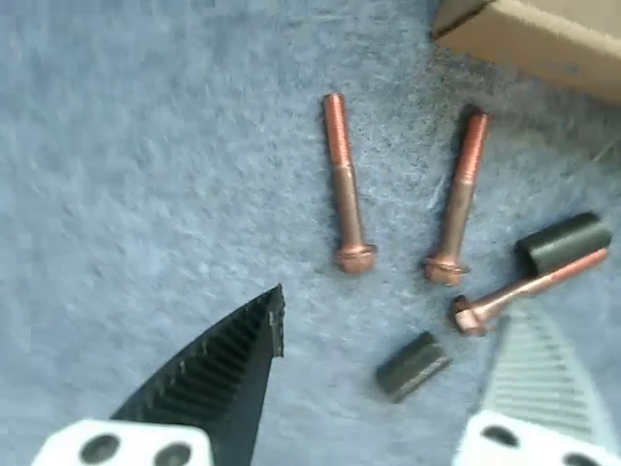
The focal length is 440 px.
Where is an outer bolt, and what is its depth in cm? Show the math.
Pixel: (344, 185)
Edges: (341, 95), (356, 273)
Size in the image = √((356 − 341)² + (273 − 95)²) = 179 px
Real size ≈ 7.5 cm
Distance from the camera = focal length × real size ÷ size in the image = 440 × 7.5 ÷ 179 = 18.4 cm
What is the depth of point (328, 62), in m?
0.176
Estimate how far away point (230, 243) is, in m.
0.194
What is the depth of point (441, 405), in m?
0.213
